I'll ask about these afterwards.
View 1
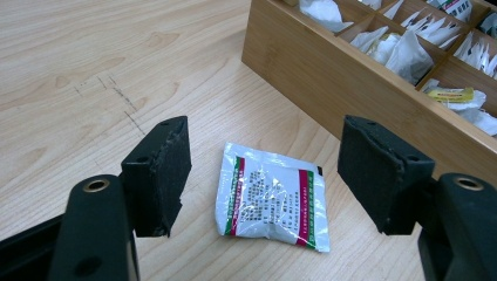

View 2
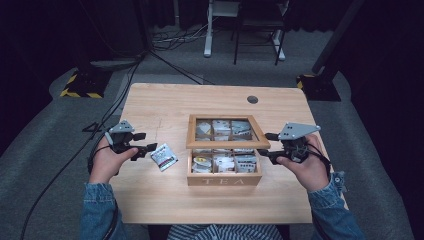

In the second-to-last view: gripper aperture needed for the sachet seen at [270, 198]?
approximately 7.9 centimetres
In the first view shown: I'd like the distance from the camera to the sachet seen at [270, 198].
approximately 17.9 centimetres
